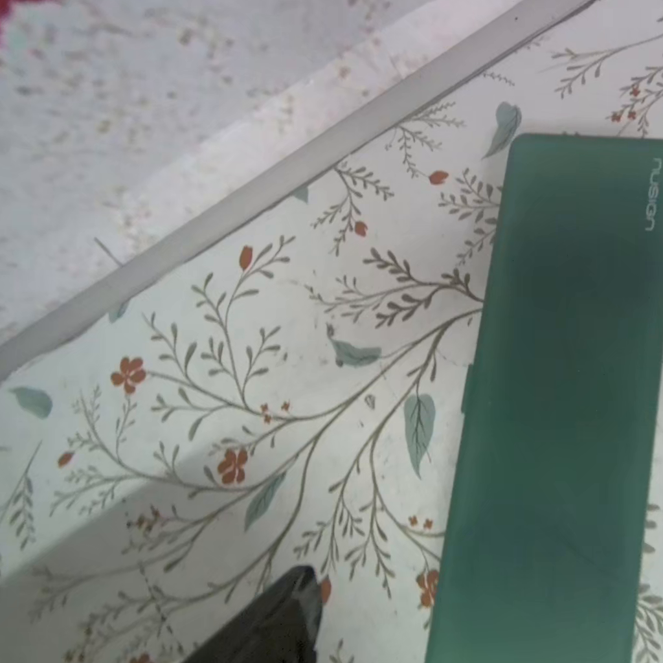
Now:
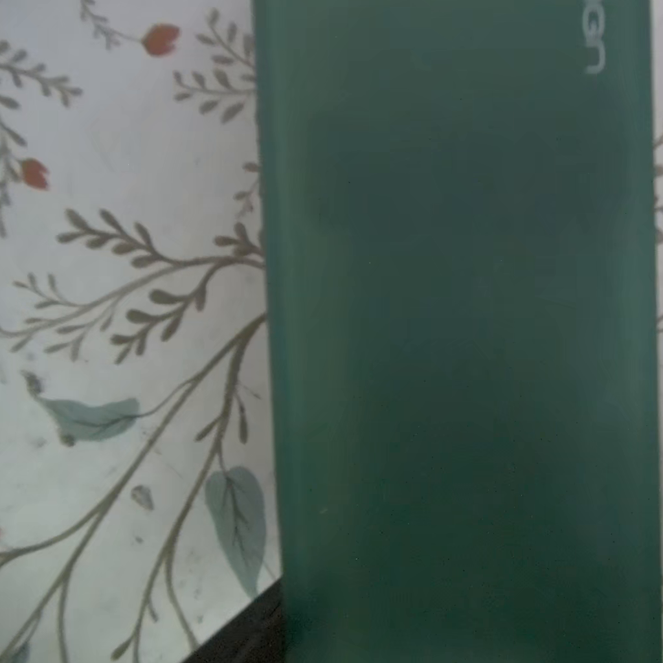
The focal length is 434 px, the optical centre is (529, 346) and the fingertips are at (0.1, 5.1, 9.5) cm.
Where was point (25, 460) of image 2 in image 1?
[314, 369]
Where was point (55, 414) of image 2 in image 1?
[336, 348]
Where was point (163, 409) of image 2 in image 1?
[393, 356]
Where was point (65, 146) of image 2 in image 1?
[379, 218]
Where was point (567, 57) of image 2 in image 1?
[635, 222]
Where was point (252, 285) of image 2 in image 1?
[455, 300]
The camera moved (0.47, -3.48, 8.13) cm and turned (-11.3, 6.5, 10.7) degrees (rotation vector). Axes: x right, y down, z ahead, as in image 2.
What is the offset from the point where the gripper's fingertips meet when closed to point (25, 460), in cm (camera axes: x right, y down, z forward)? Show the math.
Same point in image 1: (314, 369)
Lens distortion: small
With the camera's turn undone = (314, 369) rotated by (11.3, -6.5, -10.7) degrees = (250, 329)
Shift in x = 250 - 25 = 225 px
Pixels from centre = 250 - 529 = -279 px
Depth = (focal length * move right - pixels from centre * move ahead) / shift = (434 * 0.47 - (-279) * 8.13) / 225 = (203.98 - (-2268.27)) / 225 = 2472.25 / 225 = 11.0 cm
Right of the camera ~ -12.8 cm
Down from the camera ~ 2.7 cm
From the fingertips = (right, down, depth) - fingertips = (-12.8, 2.7, 11.0) - (0.1, 5.1, 9.5) = (-12.9, -2.4, 1.5) cm
Would the fingertips close on that exact spot? no
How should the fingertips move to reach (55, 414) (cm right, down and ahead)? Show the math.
Same point in image 1: (336, 348)
Lens distortion: small
With the camera's turn undone = (336, 348) rotated by (11.3, -6.5, -10.7) degrees = (267, 303)
Shift in x = 267 - 55 = 212 px
Pixels from centre = 267 - 529 = -262 px
Depth = (focal length * move right - pixels from centre * move ahead) / shift = (434 * 0.47 - (-262) * 8.13) / 212 = (203.98 - (-2130.06)) / 212 = 2334.04 / 212 = 11.0 cm
Right of the camera ~ -12.1 cm
Down from the camera ~ 1.6 cm
From the fingertips = (right, down, depth) - fingertips = (-12.1, 1.6, 11.0) - (0.1, 5.1, 9.5) = (-12.2, -3.5, 1.5) cm
Would the fingertips close on that exact spot? no
